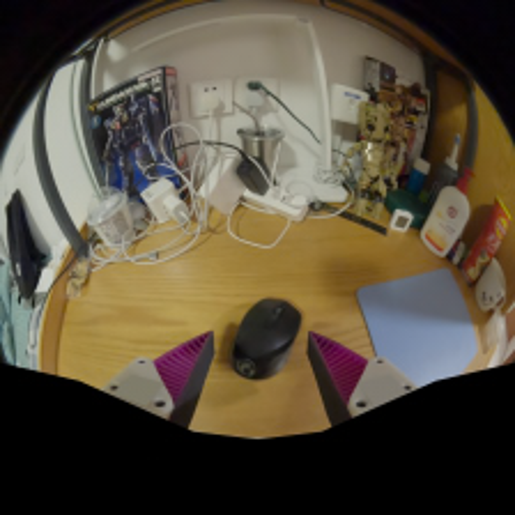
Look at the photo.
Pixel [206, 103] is 19.9 cm above the table.
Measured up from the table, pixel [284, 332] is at 3.0 cm.
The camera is 22.9 cm above the table.
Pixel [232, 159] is 10.4 cm above the table.
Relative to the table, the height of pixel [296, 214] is 2.9 cm.
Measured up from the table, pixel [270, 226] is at 0.0 cm.
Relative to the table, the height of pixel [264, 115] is 15.6 cm.
